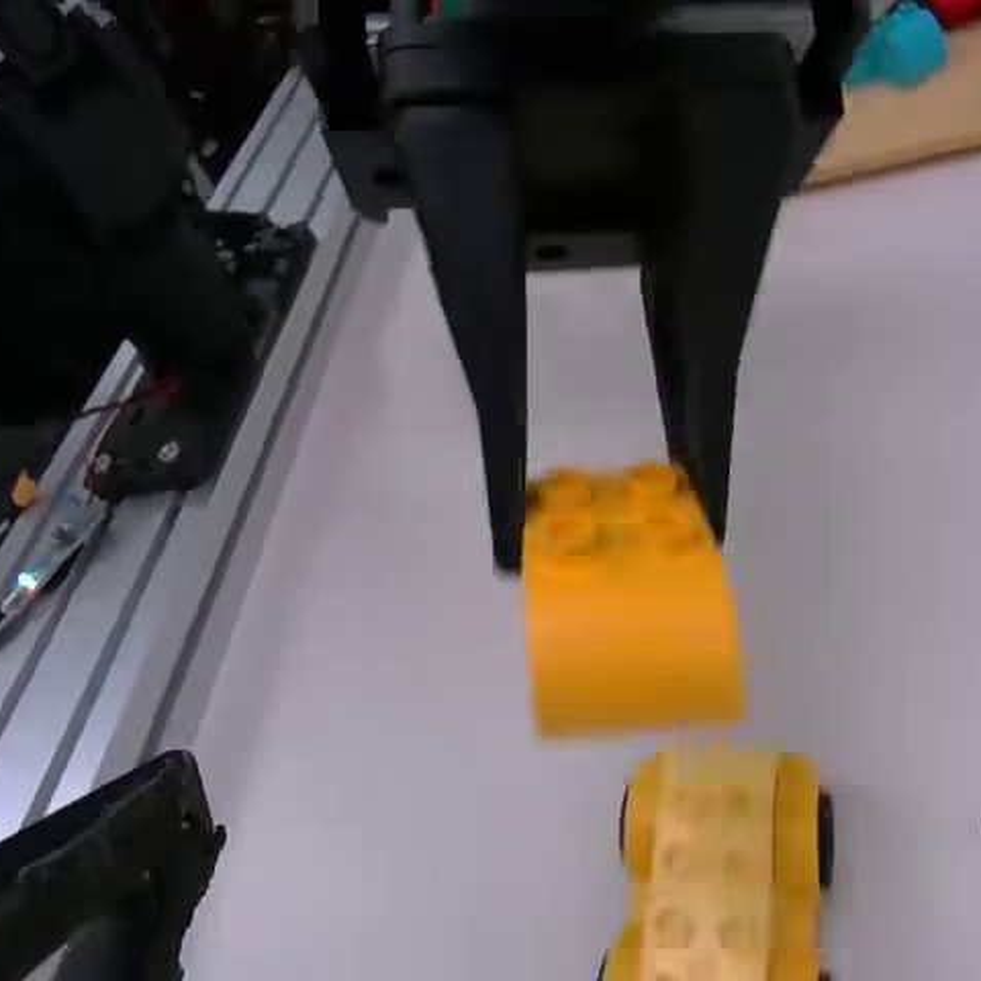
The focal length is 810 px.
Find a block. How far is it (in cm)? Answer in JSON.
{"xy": [628, 603], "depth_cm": 11.9}
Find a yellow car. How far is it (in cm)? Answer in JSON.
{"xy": [724, 828], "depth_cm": 21.4}
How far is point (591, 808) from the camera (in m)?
0.269
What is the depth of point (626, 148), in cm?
14.7
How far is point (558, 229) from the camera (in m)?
0.171
